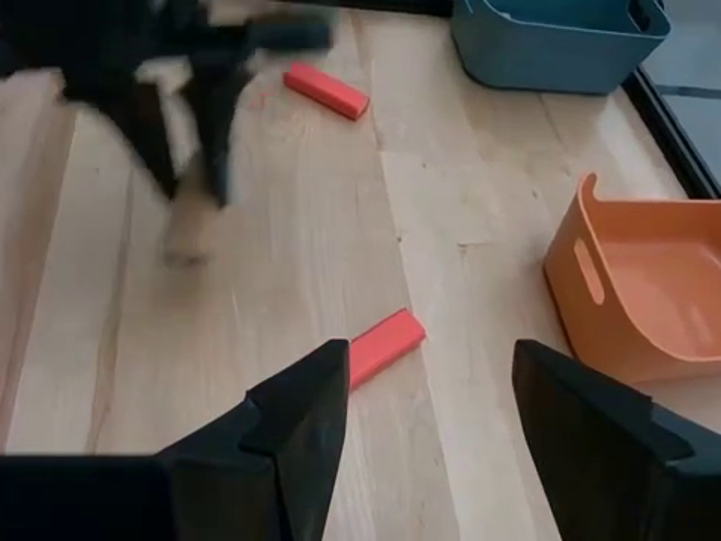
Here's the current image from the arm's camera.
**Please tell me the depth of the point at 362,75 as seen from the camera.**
about 464mm

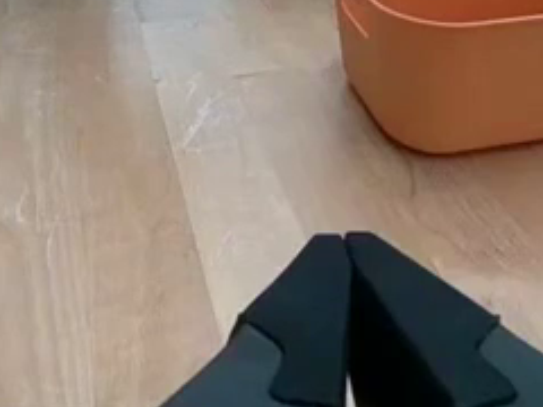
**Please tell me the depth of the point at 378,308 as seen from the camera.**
about 82mm

